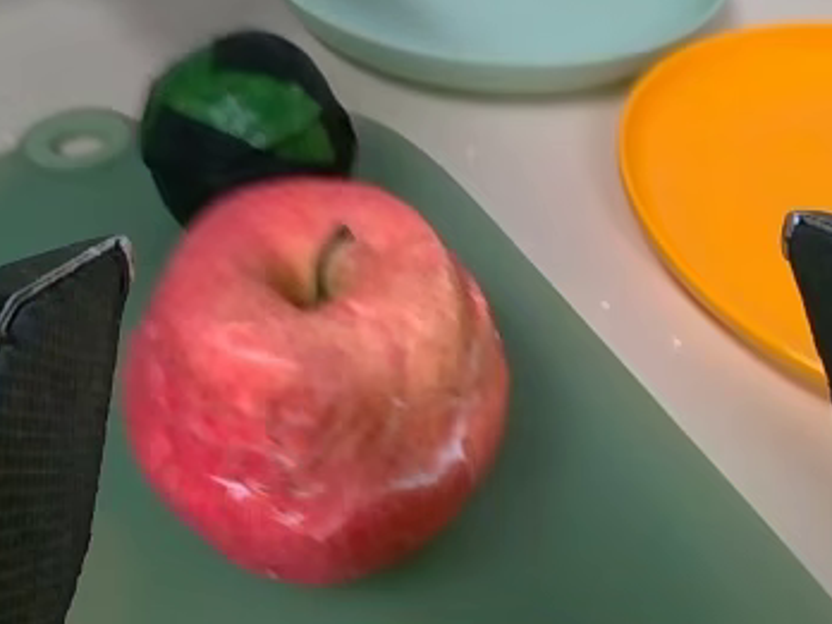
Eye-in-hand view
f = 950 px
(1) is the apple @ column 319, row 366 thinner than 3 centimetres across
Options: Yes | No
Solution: No
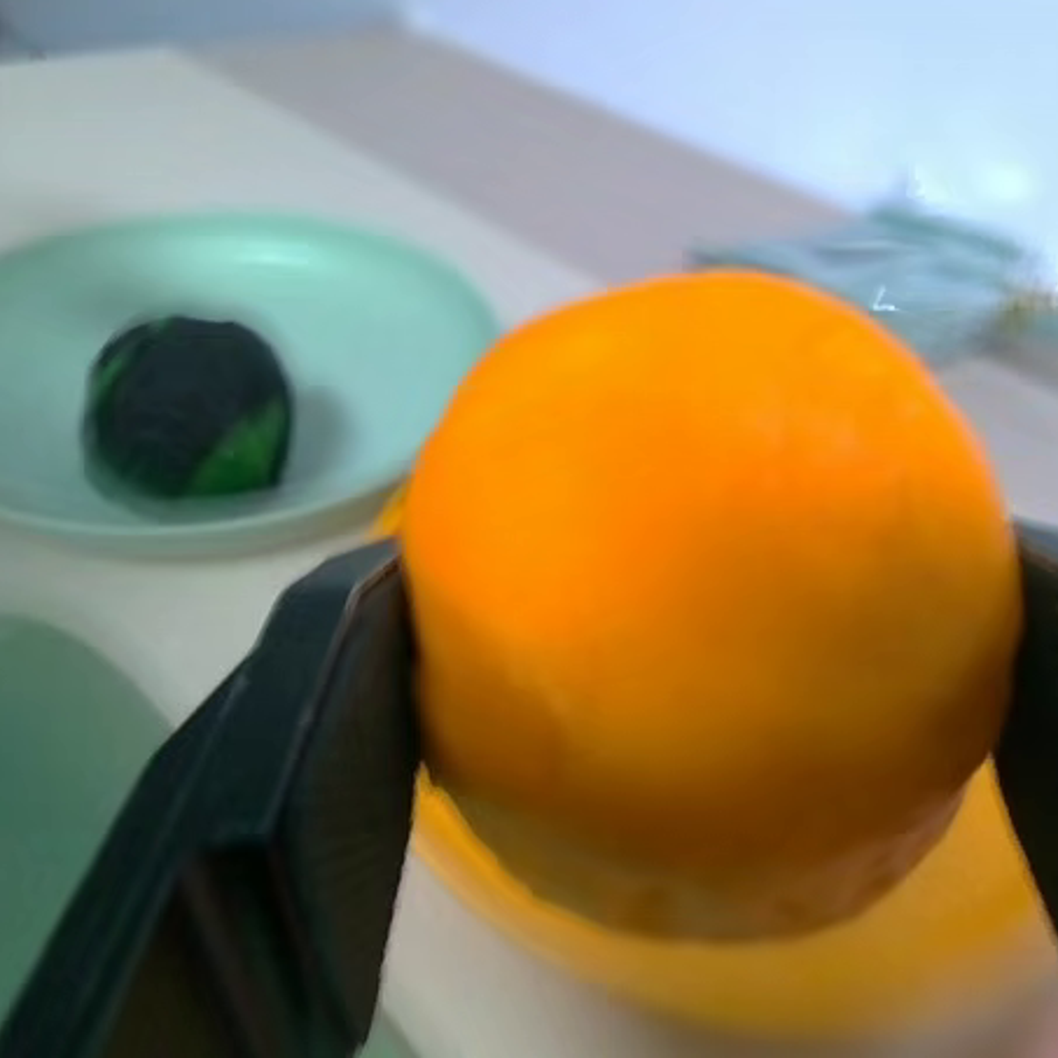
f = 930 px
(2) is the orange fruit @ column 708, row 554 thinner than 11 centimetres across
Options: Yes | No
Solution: Yes
